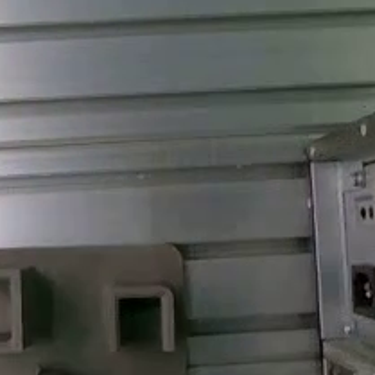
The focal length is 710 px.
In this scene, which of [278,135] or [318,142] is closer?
[318,142]

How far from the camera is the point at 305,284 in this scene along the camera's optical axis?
1.239ft

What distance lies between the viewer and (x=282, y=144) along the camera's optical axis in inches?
15.02

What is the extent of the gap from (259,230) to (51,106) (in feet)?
0.415

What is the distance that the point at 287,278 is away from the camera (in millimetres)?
377

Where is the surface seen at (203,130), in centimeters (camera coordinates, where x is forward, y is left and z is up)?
(37.7, -0.8, 3.0)

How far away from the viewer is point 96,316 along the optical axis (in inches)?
14.05

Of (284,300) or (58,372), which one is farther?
(284,300)

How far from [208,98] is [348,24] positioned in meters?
0.085

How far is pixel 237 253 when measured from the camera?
0.376 meters

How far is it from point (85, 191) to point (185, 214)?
0.054 meters

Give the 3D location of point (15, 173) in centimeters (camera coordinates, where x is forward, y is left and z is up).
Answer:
(36.4, 8.9, 0.7)

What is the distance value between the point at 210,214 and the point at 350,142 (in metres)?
0.090

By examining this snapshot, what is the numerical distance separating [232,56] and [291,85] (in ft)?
0.114

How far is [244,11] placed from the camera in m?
0.385

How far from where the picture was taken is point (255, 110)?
1.251 ft

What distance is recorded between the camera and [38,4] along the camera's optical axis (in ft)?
1.221

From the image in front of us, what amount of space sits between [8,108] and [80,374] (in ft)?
0.466

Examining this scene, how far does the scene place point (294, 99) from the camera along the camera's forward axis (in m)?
0.384

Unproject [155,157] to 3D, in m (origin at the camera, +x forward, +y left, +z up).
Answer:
(0.373, 0.017, 0.016)

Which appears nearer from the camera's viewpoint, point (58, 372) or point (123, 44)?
point (58, 372)
